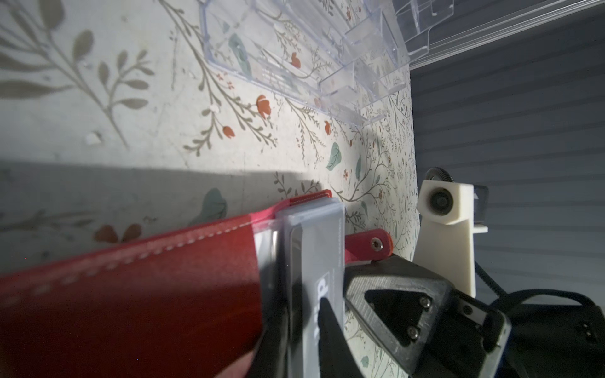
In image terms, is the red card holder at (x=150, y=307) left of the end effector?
yes

